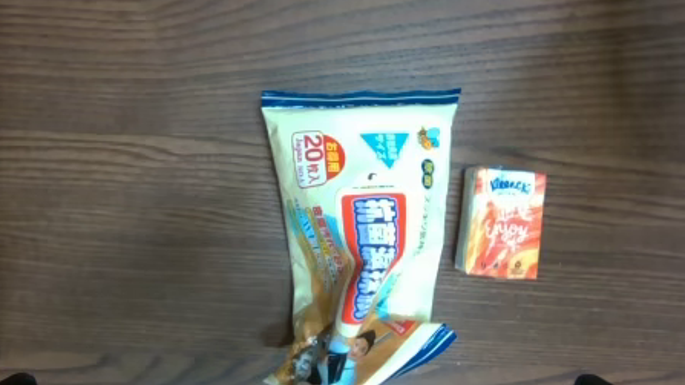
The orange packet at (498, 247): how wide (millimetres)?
Roughly 53 millimetres
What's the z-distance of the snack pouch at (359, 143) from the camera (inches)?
Roughly 12.9 inches
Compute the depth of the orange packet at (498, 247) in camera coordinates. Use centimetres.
Roughly 34.0 centimetres
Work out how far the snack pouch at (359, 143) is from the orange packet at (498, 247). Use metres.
Roughly 0.120 metres
